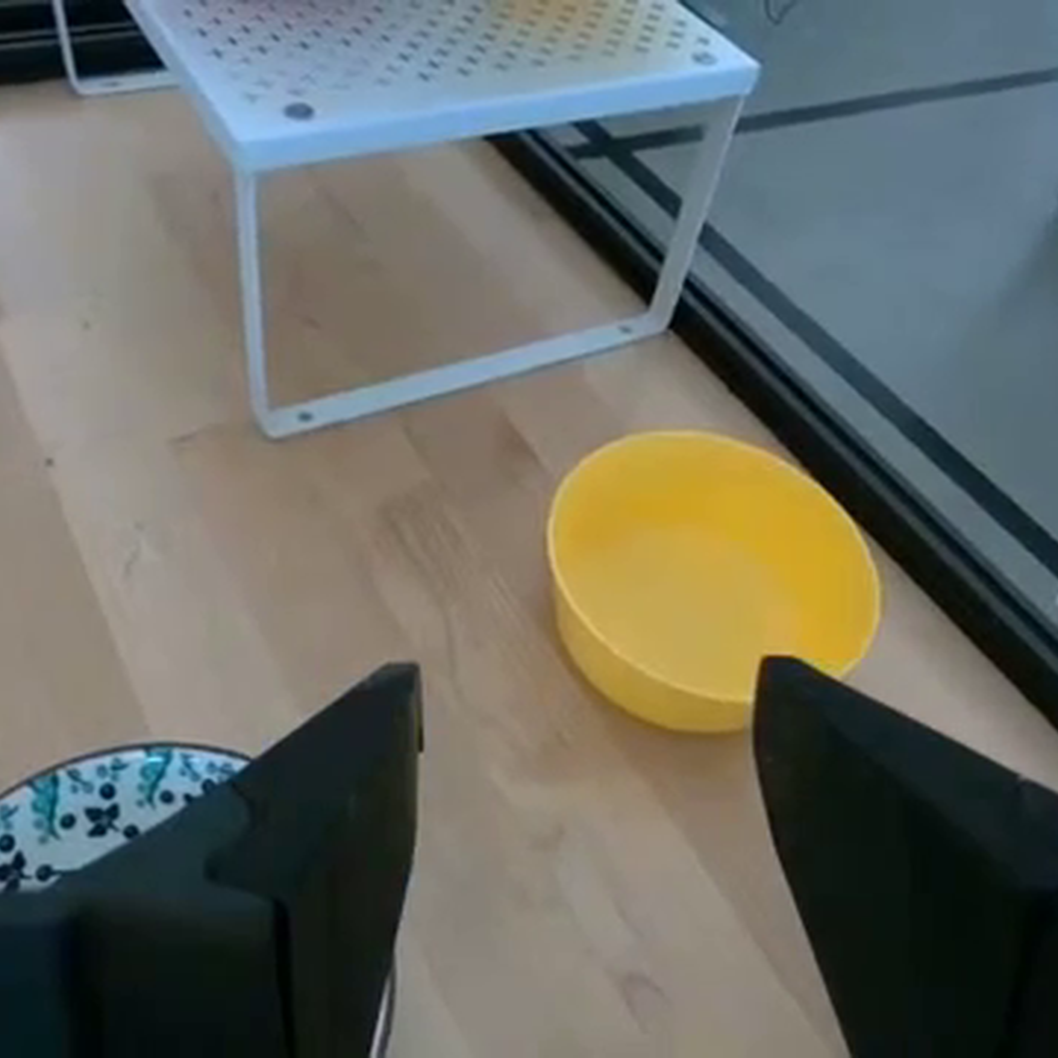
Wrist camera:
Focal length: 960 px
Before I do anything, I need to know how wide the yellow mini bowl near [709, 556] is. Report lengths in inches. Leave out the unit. 4.5
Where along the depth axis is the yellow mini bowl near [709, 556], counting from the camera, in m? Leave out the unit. 0.389
